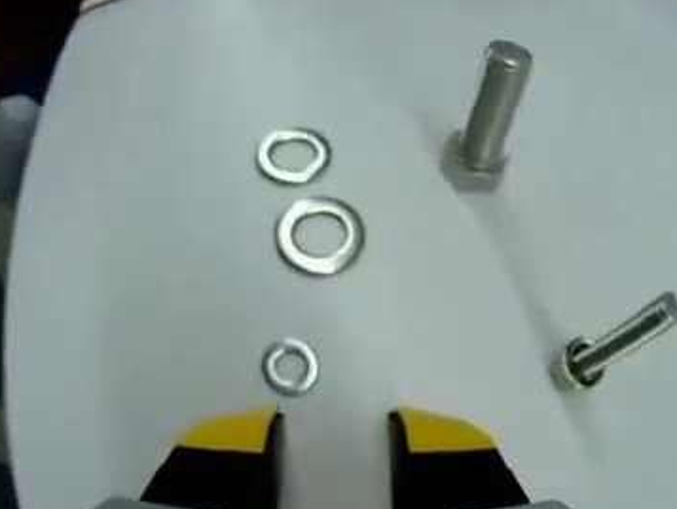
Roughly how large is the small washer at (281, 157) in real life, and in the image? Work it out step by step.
Real size ≈ 3.4 cm
Edge pixels: (256, 157), (329, 157)
Size in pixels = 329 - 256 = 73 px
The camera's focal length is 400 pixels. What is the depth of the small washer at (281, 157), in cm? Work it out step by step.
Depth = focal length * real size / size in pixels = 400 * 3.4 / 73 = 18.6 cm
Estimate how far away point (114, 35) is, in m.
0.280
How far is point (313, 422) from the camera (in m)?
0.124
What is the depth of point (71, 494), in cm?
10.4
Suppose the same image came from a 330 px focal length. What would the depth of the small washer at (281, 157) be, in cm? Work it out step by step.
Depth = focal length * real size / size in pixels = 330 * 3.4 / 73 = 15.4 cm
